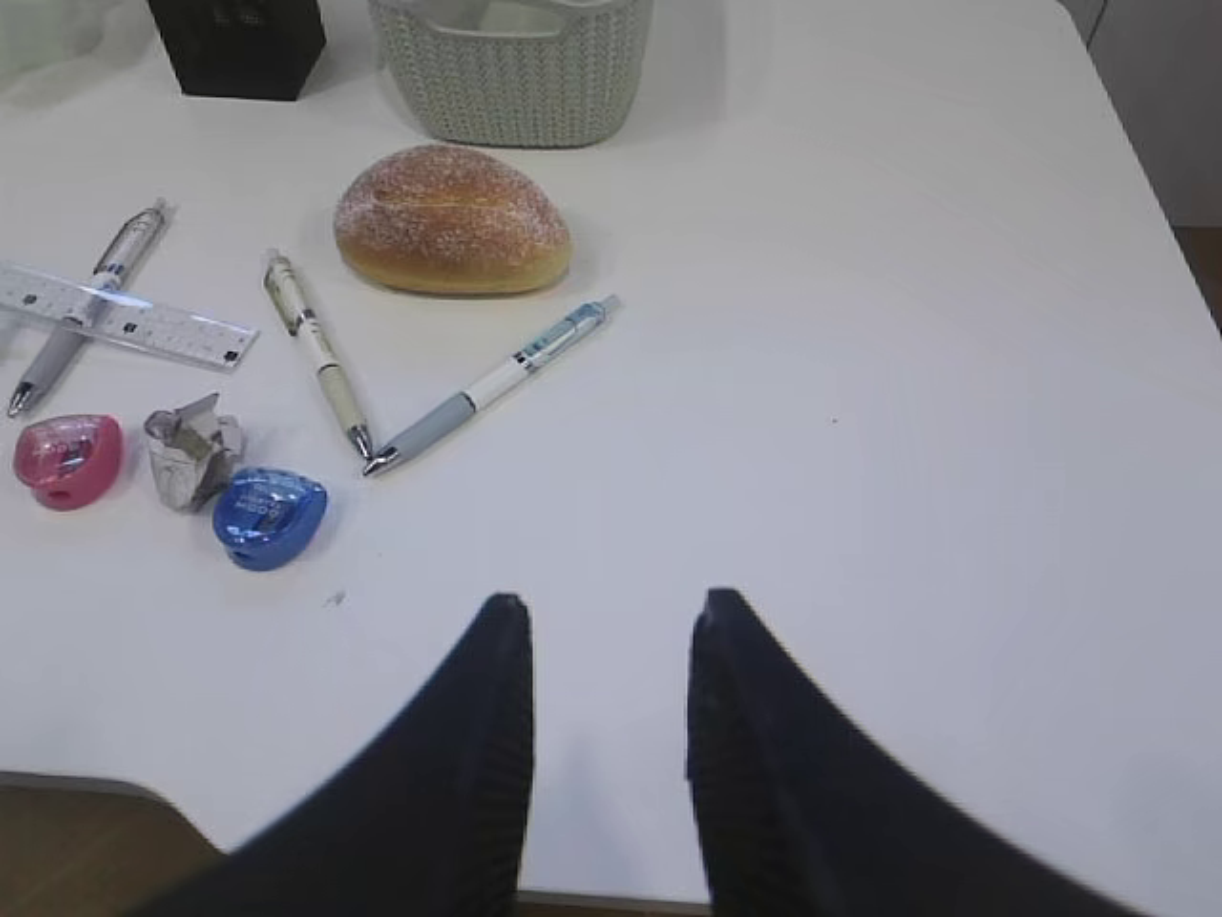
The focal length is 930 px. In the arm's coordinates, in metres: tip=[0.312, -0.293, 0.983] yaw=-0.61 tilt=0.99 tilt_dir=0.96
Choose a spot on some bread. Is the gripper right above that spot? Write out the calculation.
Bread: pixel (451, 216)
Where the gripper would land: (598, 858)
Gap right in the image: about -0.064 m
Gap up in the image: about 0.260 m
Image right, in the arm's axes = (cos(yaw), sin(yaw)) = (cos(-0.61), sin(-0.61)) = (0.820, -0.573)
Image up, in the arm's axes = (-sin(yaw), cos(yaw)) = (0.573, 0.820)
Move = gap right * image right + gap up * image up = -0.064 * (0.820, -0.573) + 0.260 * (0.573, 0.820) = (0.097, 0.250) m
Target = tip + move = (0.312, -0.293) + (0.097, 0.250) = (0.409, -0.043) m
Distance to move = sqrt(0.097^2 + 0.250^2) = 0.268 m
Lined up (within 0.02 m)? 0.268 >= 0.02, so no
